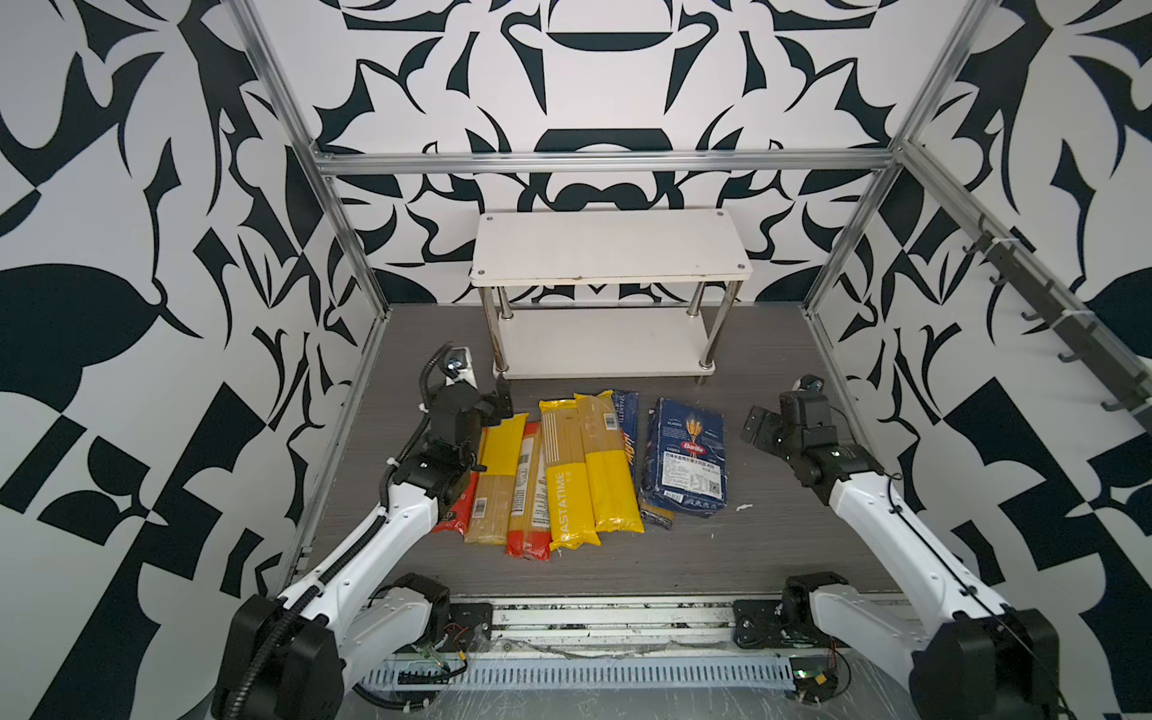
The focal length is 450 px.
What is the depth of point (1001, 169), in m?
0.726
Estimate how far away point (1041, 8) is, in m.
0.673
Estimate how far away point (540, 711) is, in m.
0.683
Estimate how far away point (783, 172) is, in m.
0.992
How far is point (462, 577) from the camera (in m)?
0.819
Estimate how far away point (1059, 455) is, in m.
0.641
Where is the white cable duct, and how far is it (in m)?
(371, 677), 0.710 m
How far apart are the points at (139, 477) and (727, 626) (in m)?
0.881
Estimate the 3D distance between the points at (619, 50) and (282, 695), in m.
0.974
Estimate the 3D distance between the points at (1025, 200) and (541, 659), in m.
1.042
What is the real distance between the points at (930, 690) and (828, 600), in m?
0.190
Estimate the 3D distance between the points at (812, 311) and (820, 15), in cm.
71.8
